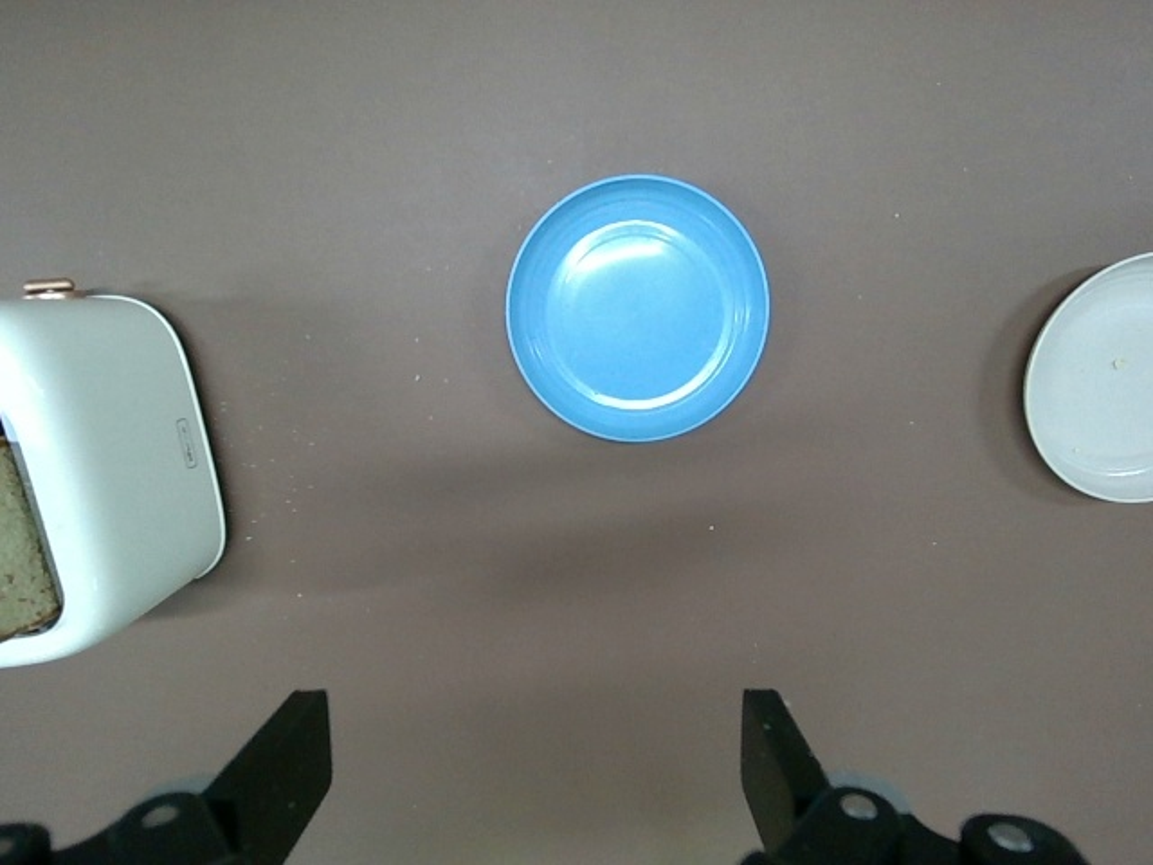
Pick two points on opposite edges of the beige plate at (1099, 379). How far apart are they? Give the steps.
Actual size ≈ 17.2 cm
Edges: (1087, 280), (1087, 494)
Apparent size = 494 - 280 = 214 px
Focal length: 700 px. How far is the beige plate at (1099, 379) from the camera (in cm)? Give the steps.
Depth = focal length · actual size / apparent size = 700 · 17.2 / 214 = 56.3 cm
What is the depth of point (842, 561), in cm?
59.0
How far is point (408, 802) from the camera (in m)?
0.630
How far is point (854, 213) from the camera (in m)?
0.534
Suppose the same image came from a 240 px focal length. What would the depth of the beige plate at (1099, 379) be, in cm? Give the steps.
Depth = focal length · actual size / apparent size = 240 · 17.2 / 214 = 19.3 cm
